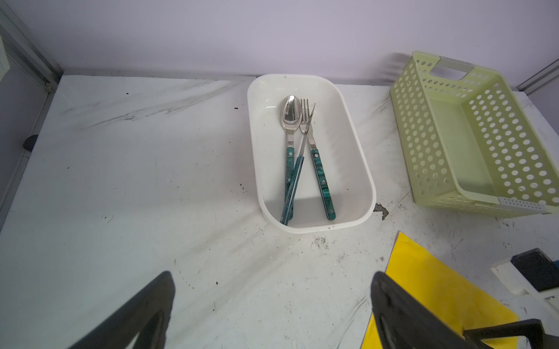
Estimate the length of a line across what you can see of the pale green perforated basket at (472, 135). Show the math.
True span ~ 29.1 cm
Edge pixels: (457, 60), (492, 215)
Apparent span = sqrt((492 - 457)**2 + (215 - 60)**2) = 159 px
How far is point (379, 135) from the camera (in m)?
0.398
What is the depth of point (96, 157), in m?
0.295
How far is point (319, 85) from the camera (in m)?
0.346
